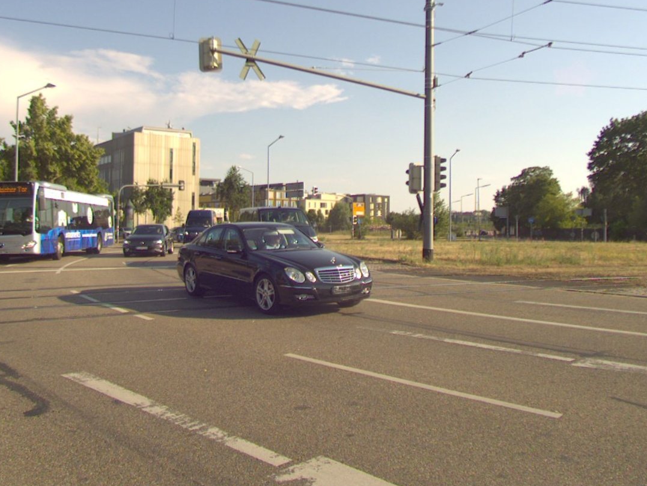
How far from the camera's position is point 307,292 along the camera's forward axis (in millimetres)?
9677

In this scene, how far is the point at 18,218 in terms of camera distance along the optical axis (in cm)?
2407

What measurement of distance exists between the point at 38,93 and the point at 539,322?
35.6 m

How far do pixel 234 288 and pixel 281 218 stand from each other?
1059cm

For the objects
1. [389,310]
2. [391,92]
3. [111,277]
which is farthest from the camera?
[391,92]

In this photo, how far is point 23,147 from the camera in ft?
127

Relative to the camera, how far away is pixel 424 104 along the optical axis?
1978 cm

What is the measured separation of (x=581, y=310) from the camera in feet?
35.0

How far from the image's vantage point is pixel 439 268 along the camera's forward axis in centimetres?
1917

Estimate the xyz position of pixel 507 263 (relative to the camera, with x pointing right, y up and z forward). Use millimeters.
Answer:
(5824, -608, 19890)

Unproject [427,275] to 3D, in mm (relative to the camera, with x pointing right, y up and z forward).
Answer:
(2933, -869, 17606)

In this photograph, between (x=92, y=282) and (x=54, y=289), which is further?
(x=92, y=282)

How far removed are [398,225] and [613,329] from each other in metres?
71.2

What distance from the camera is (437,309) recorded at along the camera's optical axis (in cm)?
1054

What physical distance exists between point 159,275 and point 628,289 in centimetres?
1197

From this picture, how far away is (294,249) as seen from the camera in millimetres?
11468

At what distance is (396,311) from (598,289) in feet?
19.3

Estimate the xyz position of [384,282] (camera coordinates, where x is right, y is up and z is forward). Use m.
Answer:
(1.49, -0.95, 15.23)

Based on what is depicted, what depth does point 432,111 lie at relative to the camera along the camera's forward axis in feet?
64.9

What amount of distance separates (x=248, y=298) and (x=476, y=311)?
3751 mm

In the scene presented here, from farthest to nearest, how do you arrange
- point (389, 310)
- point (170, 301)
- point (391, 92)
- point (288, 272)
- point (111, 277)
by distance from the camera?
point (391, 92) → point (111, 277) → point (170, 301) → point (389, 310) → point (288, 272)

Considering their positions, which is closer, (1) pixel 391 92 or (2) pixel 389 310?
(2) pixel 389 310

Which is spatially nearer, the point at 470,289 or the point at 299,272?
the point at 299,272
